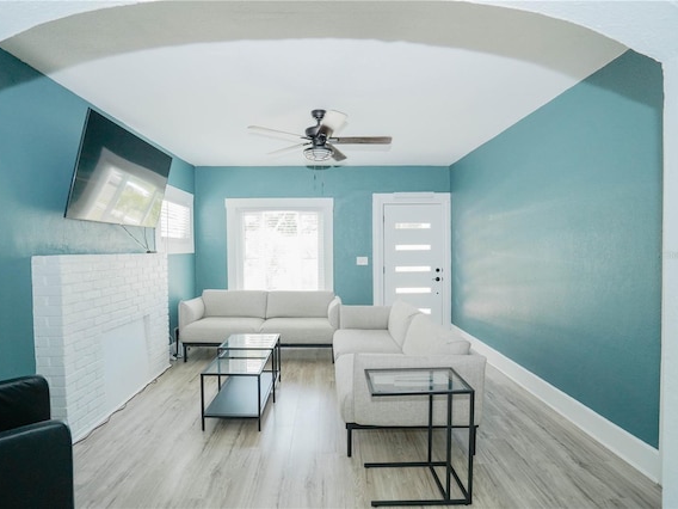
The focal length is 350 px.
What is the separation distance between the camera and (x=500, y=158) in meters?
3.96

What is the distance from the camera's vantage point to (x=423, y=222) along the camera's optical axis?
17.8 feet

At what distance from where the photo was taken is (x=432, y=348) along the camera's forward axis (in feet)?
8.43

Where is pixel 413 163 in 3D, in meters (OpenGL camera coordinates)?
(1.09, 1.35, -5.28)

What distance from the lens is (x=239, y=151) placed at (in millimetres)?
4435

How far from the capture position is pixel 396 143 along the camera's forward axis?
13.9 ft

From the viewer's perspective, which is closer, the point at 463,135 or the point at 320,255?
the point at 463,135

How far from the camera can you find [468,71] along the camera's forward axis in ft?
8.23

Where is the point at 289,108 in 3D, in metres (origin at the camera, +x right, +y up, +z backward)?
(-0.43, 1.26, -3.04)

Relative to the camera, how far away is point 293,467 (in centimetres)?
217

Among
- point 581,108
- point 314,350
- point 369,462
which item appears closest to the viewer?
point 369,462

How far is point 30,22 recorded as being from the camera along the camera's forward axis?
0.92 meters

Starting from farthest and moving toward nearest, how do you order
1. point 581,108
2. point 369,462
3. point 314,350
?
point 314,350
point 581,108
point 369,462

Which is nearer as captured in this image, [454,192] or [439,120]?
[439,120]

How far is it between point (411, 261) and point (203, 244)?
315 centimetres

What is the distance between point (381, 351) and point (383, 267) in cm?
229

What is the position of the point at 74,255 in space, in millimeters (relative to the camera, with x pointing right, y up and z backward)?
(-1988, -5, -2589)

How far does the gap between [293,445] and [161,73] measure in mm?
2731

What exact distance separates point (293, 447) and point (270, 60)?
257 centimetres

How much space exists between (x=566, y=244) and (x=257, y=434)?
281 centimetres

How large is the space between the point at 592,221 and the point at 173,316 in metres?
4.50

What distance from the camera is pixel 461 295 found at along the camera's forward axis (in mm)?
5090

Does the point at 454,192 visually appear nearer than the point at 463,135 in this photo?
No
